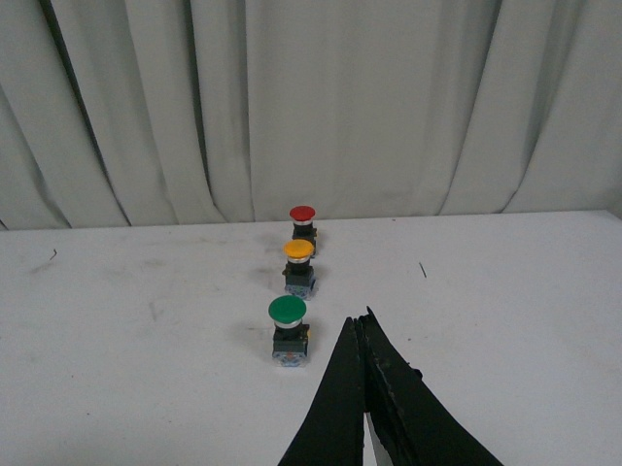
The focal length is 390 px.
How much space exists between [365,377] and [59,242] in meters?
0.715

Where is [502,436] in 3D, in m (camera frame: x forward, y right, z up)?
(0.341, 0.170, -0.177)

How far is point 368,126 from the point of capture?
0.583 metres

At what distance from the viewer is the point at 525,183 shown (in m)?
0.650

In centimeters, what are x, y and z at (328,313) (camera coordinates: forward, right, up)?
(48.4, 2.2, -9.4)

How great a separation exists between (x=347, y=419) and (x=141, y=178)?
0.640 metres

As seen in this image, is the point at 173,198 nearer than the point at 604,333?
No

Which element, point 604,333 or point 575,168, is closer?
point 604,333

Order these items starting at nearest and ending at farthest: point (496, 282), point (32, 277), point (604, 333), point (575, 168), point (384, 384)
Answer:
point (384, 384), point (604, 333), point (496, 282), point (32, 277), point (575, 168)

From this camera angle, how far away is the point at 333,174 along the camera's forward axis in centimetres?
62.9

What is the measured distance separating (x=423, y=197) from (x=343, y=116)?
0.205 meters

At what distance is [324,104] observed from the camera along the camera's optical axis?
55.9 centimetres

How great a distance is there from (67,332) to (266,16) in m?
0.464

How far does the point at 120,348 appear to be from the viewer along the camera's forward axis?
442 millimetres

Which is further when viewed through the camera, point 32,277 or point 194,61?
point 32,277

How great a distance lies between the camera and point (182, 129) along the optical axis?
564 mm

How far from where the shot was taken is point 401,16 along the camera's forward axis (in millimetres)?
497

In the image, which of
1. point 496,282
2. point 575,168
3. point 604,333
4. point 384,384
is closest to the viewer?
point 384,384

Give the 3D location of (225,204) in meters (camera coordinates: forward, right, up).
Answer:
(0.662, -0.146, 0.057)

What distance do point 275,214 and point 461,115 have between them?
337 millimetres

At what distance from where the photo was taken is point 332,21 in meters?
0.498

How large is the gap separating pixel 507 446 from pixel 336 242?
36.4 cm

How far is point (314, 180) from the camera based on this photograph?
0.635 meters
